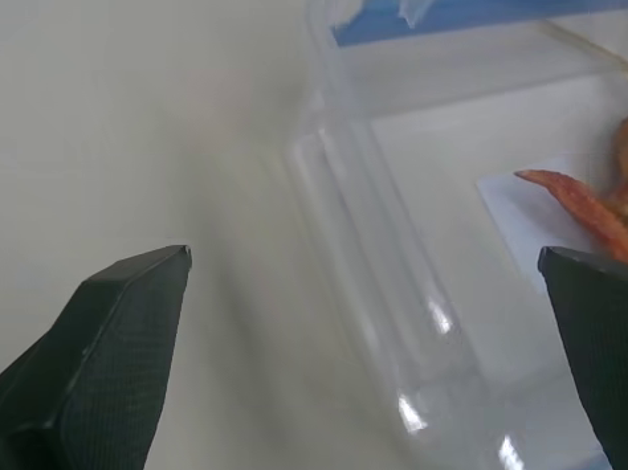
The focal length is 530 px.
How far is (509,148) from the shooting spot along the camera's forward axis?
0.657 feet

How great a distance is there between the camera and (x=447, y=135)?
197mm

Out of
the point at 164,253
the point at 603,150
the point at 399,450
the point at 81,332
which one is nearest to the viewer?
the point at 81,332

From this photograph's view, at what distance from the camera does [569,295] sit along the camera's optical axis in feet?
0.30

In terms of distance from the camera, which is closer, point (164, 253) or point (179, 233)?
point (164, 253)

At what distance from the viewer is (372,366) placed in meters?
0.16

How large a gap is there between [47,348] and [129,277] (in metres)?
0.01

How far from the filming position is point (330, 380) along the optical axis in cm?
15.6

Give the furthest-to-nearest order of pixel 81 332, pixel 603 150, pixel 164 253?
pixel 603 150 → pixel 164 253 → pixel 81 332

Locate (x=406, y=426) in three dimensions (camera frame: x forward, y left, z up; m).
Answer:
(0.155, -0.027, -0.057)

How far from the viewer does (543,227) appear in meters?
0.19

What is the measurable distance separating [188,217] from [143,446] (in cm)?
9.4

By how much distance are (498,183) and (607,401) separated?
0.425 feet

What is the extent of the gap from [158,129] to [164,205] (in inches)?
1.06

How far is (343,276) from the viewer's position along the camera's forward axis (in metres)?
0.17

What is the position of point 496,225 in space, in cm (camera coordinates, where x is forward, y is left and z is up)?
(18.8, -6.6, 0.3)

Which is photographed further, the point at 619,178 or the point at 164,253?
the point at 619,178

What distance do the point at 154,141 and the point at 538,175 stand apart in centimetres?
13.6

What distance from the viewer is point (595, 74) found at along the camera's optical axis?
223mm

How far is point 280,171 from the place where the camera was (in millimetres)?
175

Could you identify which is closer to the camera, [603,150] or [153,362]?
[153,362]

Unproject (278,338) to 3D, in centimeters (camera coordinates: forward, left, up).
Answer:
(15.8, 1.0, -3.1)

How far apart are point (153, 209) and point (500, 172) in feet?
0.42
